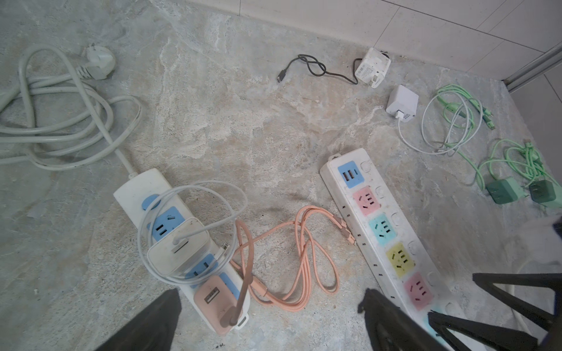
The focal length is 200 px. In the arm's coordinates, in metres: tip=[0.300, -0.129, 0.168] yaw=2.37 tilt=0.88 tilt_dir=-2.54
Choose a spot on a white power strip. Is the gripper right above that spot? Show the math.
White power strip: pixel (404, 271)
Where the gripper would land: (244, 287)
Gap right in the picture ≈ 0.219 m
Gap up in the picture ≈ 0.013 m
Picture right, in the arm's axes = (cos(yaw), sin(yaw)) = (cos(2.37), sin(2.37)) = (-0.717, 0.697)
Picture up, in the arm's axes = (-sin(yaw), cos(yaw)) = (-0.697, -0.717)
Move = gap right × picture right + gap up × picture up = 0.219 × (-0.717, 0.697) + 0.013 × (-0.697, -0.717) = (-0.166, 0.143) m
New position = tip + move = (0.300, -0.129) + (-0.166, 0.143) = (0.134, 0.014) m
Distance to move = √((-0.166)² + 0.143²) = 0.219 m
Lined up (within 0.02 m)? 0.219 ≥ 0.02, so no
